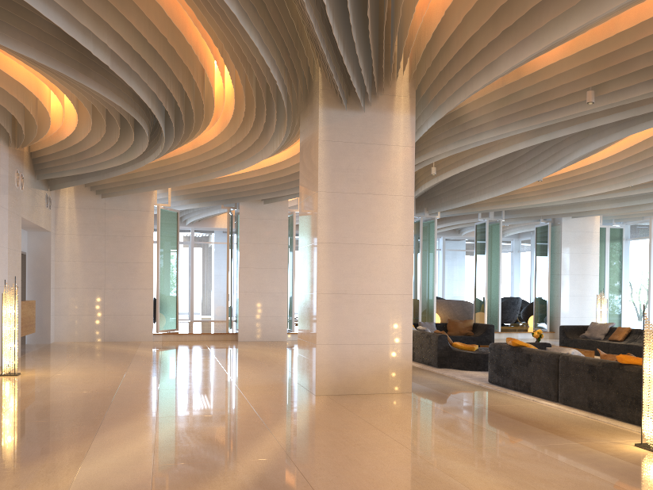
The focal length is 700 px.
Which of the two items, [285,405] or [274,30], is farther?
[285,405]

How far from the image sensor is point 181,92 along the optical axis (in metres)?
9.68

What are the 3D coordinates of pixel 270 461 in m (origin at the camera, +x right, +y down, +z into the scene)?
(-0.42, 1.61, 5.17)

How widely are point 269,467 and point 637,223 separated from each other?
18.8 metres

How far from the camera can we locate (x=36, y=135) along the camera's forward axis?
13.2 meters

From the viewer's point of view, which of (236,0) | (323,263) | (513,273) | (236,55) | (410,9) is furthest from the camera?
(513,273)

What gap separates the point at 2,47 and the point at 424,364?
7.99 m

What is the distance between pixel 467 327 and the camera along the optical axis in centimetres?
1604

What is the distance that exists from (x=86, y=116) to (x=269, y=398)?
6.42m

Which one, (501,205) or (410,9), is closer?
(410,9)

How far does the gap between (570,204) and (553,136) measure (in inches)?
354

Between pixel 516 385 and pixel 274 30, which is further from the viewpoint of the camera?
pixel 516 385

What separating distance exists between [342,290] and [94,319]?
10599 mm

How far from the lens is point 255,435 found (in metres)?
6.10

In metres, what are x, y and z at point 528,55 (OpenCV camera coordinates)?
(1.89, -1.77, 6.67)

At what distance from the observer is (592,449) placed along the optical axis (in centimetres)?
558

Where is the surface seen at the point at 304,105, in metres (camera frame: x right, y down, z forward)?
(-0.29, -1.87, 9.70)

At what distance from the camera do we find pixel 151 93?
8967 millimetres

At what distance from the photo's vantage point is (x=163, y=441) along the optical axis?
5866 mm

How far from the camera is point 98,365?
11.9 meters

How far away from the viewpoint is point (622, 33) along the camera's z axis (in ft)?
24.0

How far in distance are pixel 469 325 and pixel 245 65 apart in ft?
32.0

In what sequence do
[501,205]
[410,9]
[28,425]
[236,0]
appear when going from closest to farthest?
[236,0] < [28,425] < [410,9] < [501,205]
